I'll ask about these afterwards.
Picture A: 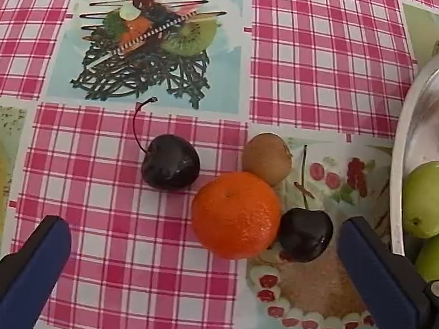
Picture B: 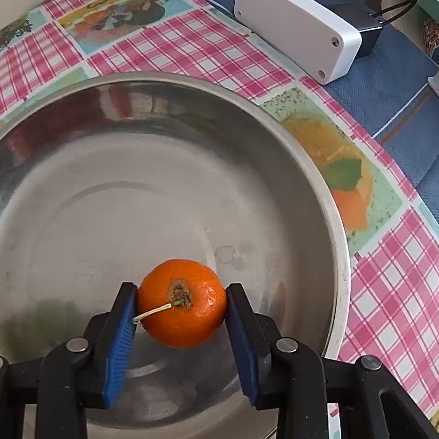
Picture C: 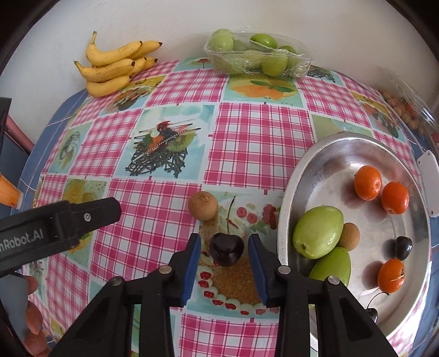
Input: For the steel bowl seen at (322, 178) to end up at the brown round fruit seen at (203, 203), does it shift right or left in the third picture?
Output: left
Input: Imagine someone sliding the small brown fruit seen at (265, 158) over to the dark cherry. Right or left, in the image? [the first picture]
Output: left
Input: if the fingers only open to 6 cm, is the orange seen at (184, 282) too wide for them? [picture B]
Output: No.
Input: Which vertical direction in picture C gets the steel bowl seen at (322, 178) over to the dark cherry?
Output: down
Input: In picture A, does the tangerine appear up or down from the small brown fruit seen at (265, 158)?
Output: down
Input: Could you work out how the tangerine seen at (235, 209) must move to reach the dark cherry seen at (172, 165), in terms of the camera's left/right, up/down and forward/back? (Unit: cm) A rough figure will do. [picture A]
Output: left 3, up 2, forward 2
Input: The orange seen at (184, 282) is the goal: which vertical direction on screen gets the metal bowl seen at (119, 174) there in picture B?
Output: down
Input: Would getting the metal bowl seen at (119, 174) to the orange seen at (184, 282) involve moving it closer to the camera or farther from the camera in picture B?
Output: closer
